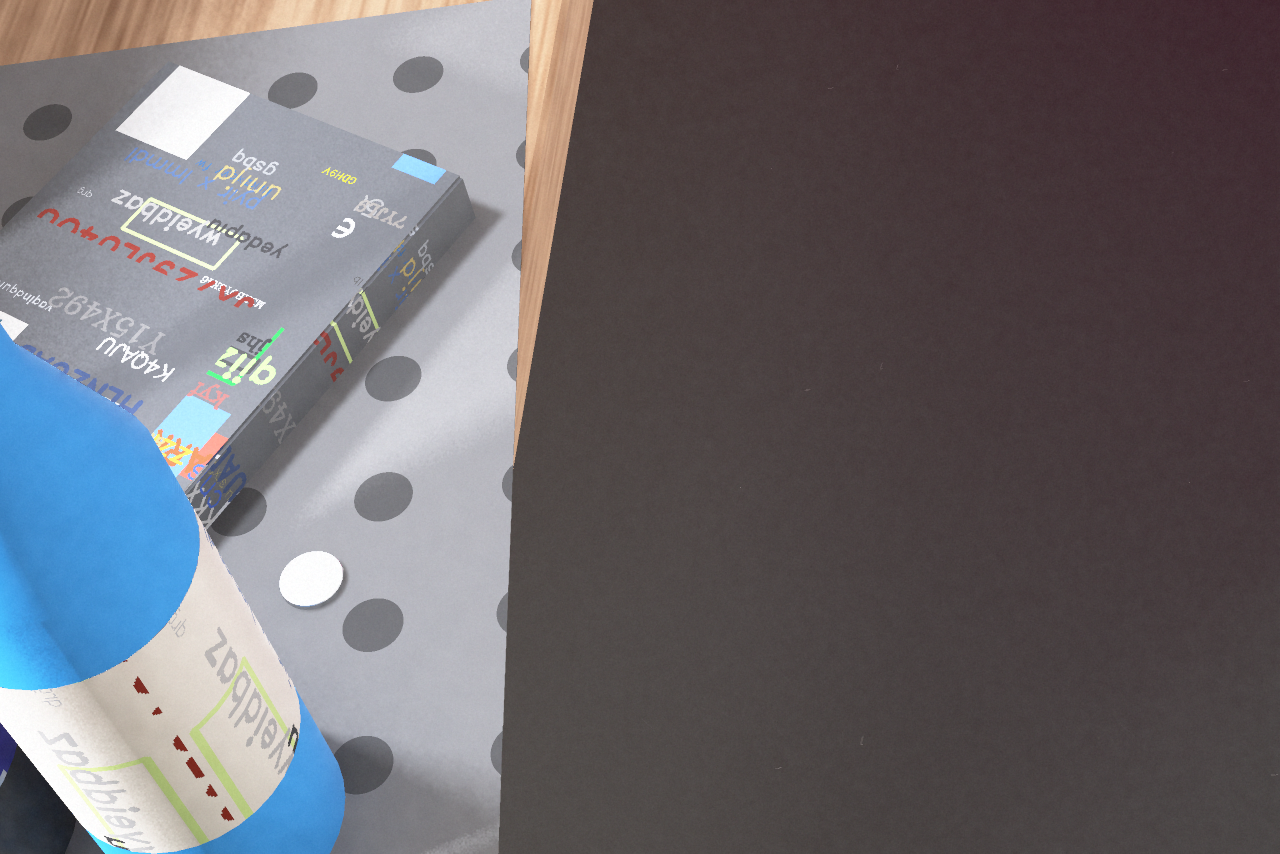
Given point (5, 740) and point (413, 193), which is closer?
point (5, 740)

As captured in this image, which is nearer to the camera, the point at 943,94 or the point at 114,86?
the point at 114,86

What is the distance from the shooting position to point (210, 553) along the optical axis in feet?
1.591

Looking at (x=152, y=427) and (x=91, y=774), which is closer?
(x=91, y=774)

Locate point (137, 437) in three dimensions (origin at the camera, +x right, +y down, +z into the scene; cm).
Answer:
(-10.4, 0.2, 45.9)

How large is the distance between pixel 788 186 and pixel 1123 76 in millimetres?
307

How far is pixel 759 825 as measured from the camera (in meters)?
1.554

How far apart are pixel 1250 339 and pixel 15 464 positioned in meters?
1.439

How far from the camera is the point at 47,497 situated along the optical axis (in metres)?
0.433

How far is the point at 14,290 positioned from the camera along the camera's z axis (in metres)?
0.672

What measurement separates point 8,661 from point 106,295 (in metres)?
0.231

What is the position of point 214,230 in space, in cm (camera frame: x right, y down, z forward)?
(-12.9, -5.9, 67.3)

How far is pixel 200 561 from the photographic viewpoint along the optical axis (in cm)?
47.6

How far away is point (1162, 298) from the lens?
5.821ft

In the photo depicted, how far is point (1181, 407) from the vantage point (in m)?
1.707

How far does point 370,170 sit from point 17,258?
11.1cm

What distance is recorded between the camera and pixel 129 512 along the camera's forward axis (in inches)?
17.63

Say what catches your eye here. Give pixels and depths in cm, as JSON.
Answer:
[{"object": "coin", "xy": [311, 580], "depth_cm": 60.8}]
